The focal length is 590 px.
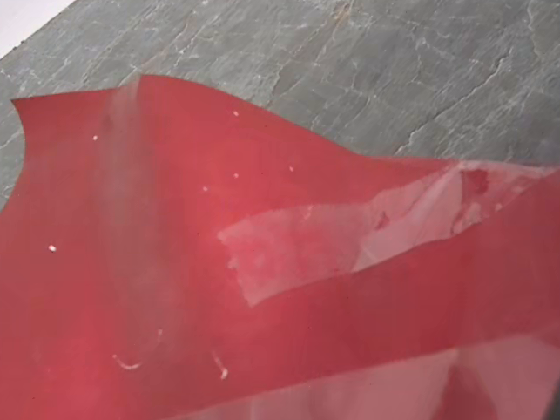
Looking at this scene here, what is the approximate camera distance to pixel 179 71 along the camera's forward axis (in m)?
0.353

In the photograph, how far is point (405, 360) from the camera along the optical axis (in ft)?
0.324

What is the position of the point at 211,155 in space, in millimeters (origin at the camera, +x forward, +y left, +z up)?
(135, 14, 10)

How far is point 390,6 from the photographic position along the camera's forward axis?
307 mm

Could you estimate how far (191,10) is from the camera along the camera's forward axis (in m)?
0.388

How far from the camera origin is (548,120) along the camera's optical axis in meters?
0.222

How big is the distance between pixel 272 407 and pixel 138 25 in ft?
1.113

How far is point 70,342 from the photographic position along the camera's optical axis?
0.141 meters

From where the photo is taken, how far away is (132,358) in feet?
0.423

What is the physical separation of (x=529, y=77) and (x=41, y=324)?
0.199m

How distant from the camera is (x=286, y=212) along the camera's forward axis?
0.409 ft

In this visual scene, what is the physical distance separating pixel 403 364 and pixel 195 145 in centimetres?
6.7

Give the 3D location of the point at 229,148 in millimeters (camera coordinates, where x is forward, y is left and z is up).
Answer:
(135, 10, 12)

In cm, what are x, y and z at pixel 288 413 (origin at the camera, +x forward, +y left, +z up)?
(10.3, -0.2, -3.4)

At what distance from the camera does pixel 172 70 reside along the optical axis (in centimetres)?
35.8
